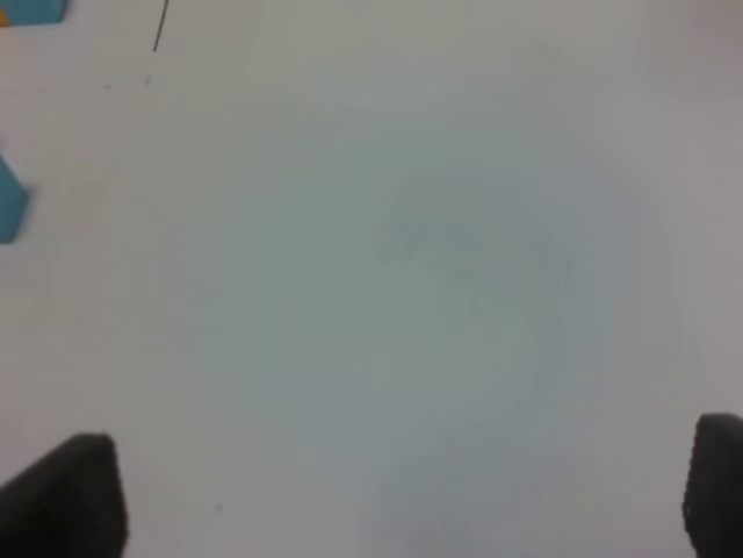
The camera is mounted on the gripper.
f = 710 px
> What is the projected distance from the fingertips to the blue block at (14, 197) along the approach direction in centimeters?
Roughly 34.1 cm
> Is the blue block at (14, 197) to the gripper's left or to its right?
Left
